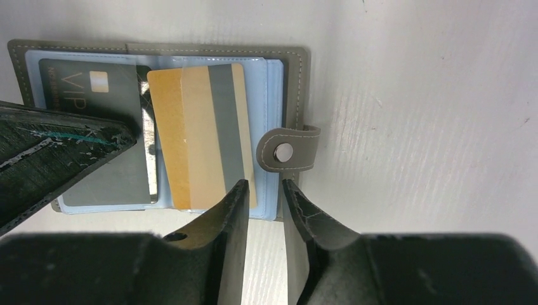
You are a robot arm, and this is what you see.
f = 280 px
If this photo were rotated 360 degrees, which side would the dark grey card seen at (113, 170) be on, right or left? -> left
If I tell you to grab whichever is farther left in the image, which do you take, the dark grey card seen at (113, 170) or the tan card seen at (203, 133)? -> the dark grey card
